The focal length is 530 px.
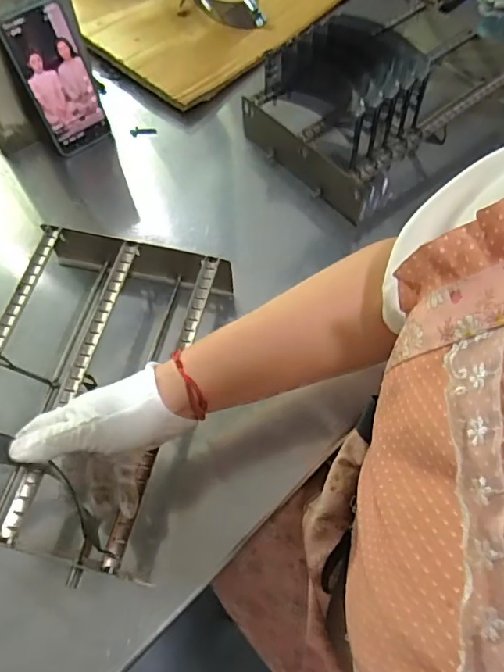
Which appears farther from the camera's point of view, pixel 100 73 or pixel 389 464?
pixel 100 73

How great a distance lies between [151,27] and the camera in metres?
0.778

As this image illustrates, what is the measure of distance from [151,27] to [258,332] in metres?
0.605

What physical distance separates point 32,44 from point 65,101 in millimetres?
70

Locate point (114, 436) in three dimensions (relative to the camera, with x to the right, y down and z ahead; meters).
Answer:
(-0.096, 0.070, 0.372)

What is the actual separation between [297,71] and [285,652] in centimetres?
62.0

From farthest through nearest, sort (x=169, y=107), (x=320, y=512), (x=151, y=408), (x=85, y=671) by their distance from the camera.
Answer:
1. (x=85, y=671)
2. (x=169, y=107)
3. (x=320, y=512)
4. (x=151, y=408)

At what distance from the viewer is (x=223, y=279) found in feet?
1.851

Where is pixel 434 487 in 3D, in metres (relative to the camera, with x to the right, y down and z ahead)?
(0.091, 0.075, 0.262)

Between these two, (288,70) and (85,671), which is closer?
(288,70)

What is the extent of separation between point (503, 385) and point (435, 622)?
107 millimetres

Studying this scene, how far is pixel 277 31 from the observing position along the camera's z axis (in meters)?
0.801

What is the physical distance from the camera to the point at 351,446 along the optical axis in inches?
18.59

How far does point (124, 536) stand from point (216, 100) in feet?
1.903

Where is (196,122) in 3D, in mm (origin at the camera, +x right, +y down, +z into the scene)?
(-75, -291, 729)

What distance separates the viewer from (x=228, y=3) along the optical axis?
2.632 ft

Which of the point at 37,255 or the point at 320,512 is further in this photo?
the point at 37,255

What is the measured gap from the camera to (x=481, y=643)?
0.210 meters

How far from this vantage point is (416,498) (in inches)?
10.56

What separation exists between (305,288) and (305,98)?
337 mm

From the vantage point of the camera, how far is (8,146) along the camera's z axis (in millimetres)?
686

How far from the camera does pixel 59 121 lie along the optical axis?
65.9cm

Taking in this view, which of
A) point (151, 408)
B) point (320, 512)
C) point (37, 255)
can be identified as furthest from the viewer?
point (37, 255)
